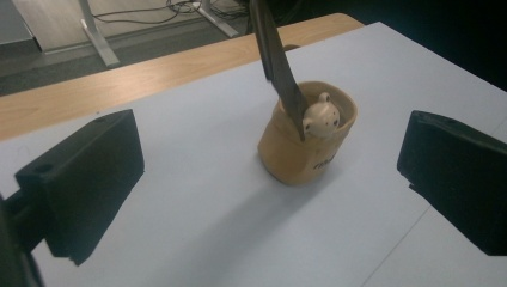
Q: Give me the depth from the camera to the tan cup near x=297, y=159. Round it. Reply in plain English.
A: Relative to the camera, the tan cup near x=297, y=159 sits at a depth of 24 cm.
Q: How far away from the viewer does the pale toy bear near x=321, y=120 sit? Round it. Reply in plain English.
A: From where the picture was taken, the pale toy bear near x=321, y=120 is about 19 cm away.
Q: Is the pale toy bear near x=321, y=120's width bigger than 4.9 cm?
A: Nope
